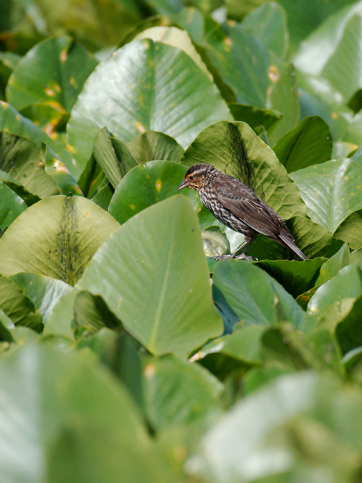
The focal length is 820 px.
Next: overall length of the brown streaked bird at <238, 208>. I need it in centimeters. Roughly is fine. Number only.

19

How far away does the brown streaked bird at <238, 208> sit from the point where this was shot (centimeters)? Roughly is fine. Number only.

112

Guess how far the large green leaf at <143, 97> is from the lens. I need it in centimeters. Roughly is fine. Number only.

93

